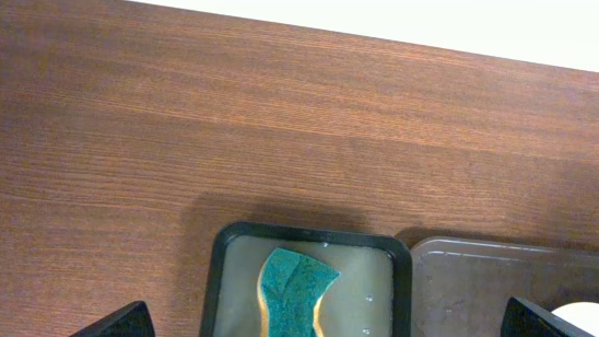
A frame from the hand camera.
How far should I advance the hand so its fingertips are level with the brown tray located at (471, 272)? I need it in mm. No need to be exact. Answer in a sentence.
The gripper's remaining advance to be level with the brown tray located at (471, 272) is 242 mm.
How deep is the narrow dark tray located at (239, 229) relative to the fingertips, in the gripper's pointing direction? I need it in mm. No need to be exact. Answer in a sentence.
For the fingertips to be even with the narrow dark tray located at (239, 229), the arm must advance 225 mm.
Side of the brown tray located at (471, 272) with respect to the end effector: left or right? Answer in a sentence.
To reach the brown tray located at (471, 272), the hand has to go right.
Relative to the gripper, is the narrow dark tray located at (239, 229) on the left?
yes
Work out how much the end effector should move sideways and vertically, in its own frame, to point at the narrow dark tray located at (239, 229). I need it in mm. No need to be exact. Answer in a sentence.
The alignment correction needed for the narrow dark tray located at (239, 229) in the gripper frame is 88 mm left and 112 mm down.
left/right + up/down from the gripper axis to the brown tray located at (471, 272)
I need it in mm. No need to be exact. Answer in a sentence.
The sideways and vertical offset from the gripper's axis to the brown tray located at (471, 272) is 157 mm right and 179 mm down.
